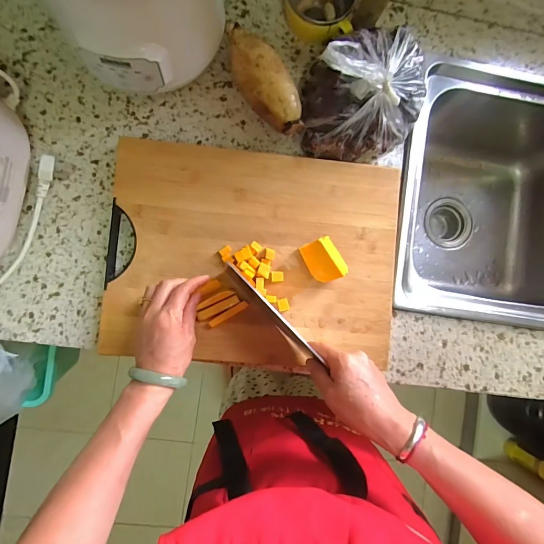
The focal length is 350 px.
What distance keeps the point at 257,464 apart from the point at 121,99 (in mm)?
532

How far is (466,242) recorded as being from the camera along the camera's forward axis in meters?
0.757

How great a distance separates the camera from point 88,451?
13.13 inches

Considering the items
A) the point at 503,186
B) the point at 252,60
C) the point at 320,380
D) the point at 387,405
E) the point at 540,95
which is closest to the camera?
the point at 387,405

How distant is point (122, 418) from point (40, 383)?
0.839ft

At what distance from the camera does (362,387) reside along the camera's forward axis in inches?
14.26

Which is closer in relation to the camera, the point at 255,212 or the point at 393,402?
the point at 393,402

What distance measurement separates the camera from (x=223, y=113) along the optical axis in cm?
50.5

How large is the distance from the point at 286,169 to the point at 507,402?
1175 millimetres

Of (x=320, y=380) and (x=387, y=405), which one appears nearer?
(x=387, y=405)

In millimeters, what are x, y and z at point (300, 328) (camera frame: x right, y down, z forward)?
(39, 78, 482)

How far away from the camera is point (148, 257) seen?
18.24 inches

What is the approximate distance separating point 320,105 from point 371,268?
234 millimetres

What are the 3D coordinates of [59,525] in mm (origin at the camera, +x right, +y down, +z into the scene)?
(-176, 211, 287)

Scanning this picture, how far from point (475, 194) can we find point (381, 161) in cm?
36.3

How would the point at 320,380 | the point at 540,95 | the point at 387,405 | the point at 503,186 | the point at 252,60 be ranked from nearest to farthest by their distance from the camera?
the point at 387,405 < the point at 320,380 < the point at 252,60 < the point at 540,95 < the point at 503,186

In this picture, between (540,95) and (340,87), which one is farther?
(540,95)

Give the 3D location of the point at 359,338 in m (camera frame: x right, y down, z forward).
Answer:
(0.125, 0.095, 0.495)

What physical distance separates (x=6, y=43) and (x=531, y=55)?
791mm

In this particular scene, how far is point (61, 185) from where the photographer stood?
478mm

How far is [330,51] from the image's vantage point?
0.379 meters

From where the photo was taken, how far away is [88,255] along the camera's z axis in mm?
481

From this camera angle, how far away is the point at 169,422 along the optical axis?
1222 millimetres
